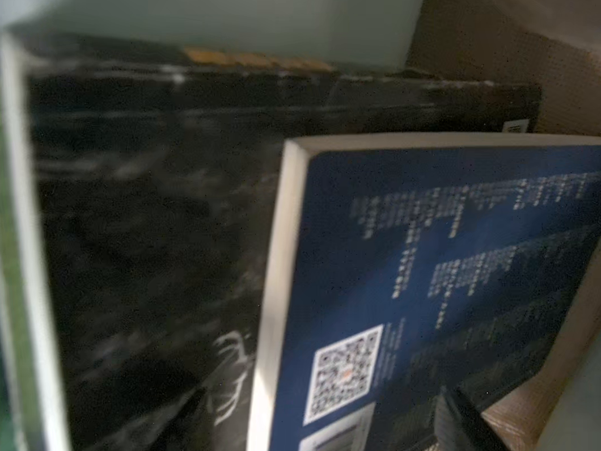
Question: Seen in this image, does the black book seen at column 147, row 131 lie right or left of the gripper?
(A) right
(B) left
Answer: B

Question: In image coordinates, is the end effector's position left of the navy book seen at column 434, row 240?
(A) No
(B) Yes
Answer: B

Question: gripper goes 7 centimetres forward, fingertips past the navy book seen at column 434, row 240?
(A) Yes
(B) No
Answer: A

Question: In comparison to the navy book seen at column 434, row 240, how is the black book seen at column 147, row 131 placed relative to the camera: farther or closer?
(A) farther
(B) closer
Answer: B

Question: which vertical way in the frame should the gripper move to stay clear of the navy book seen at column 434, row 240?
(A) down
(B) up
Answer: A

